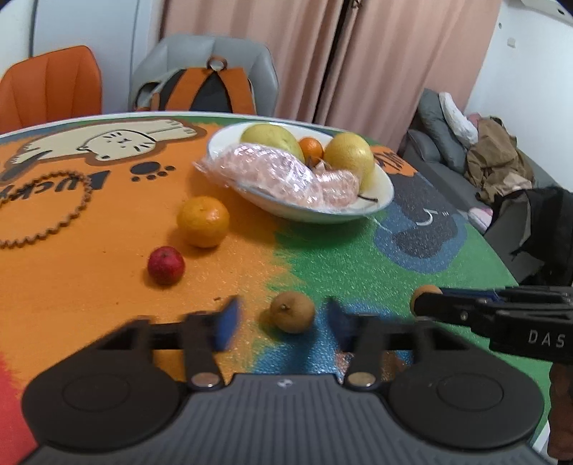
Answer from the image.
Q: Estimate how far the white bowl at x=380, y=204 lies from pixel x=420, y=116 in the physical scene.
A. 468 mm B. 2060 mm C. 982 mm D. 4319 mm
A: B. 2060 mm
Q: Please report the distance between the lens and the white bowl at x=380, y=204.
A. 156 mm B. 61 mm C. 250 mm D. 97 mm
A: C. 250 mm
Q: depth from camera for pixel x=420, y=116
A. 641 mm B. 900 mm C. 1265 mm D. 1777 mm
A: D. 1777 mm
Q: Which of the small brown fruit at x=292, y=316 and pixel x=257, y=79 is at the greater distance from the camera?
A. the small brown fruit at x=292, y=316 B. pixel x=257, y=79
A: B. pixel x=257, y=79
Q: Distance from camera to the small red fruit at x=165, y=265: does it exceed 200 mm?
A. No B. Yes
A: A. No
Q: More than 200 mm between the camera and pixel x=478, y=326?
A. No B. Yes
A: A. No
